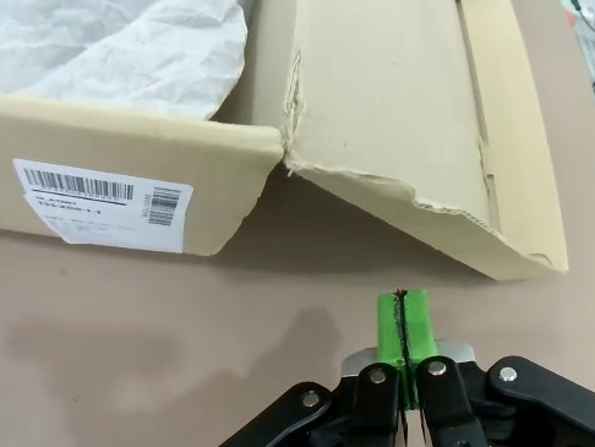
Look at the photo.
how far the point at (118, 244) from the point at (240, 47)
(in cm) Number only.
9.2
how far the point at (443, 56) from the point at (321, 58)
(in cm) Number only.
14.9
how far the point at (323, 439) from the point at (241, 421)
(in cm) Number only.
10.4
